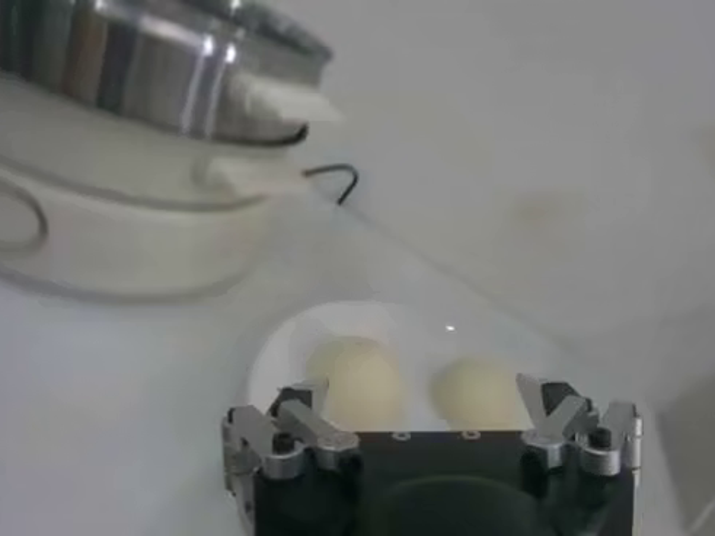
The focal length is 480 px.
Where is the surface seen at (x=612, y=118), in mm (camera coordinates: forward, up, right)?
(544, 177, 301)

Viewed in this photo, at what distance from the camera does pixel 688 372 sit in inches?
22.98

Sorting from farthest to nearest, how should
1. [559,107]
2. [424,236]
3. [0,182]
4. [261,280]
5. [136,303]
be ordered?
[424,236], [559,107], [261,280], [136,303], [0,182]

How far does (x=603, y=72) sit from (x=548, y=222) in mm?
187

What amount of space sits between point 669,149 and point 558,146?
0.124 metres

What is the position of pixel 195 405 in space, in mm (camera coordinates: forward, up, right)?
(335, -93, -108)

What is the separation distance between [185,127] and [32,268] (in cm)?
15.0

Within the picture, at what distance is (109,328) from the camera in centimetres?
36.5

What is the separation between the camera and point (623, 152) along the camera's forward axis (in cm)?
54.7

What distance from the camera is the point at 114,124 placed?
0.311 m

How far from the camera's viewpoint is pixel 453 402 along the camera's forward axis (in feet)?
1.418

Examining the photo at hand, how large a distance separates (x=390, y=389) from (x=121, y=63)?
0.298 meters

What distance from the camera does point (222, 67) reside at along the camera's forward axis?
314mm

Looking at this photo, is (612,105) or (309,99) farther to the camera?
(612,105)

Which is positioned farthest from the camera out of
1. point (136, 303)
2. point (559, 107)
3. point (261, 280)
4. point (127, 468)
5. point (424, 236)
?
point (424, 236)

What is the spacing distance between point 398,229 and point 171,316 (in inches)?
15.07

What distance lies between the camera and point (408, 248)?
700 millimetres

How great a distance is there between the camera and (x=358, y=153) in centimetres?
69.9

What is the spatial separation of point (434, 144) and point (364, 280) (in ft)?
0.713

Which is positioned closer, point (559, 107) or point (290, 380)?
point (290, 380)

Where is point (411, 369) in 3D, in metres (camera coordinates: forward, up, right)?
(0.457, -0.096, 0.052)

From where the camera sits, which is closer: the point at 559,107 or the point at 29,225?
the point at 29,225

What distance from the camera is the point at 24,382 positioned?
30.7 cm
